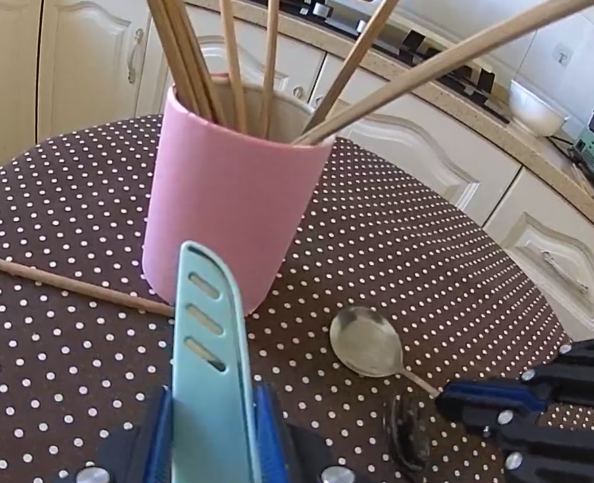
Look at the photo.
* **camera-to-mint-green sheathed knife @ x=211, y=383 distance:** 12.1 centimetres
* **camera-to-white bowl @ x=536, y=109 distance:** 76.4 centimetres
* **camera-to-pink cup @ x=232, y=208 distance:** 18.2 centimetres
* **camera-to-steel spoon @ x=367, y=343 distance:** 25.7 centimetres
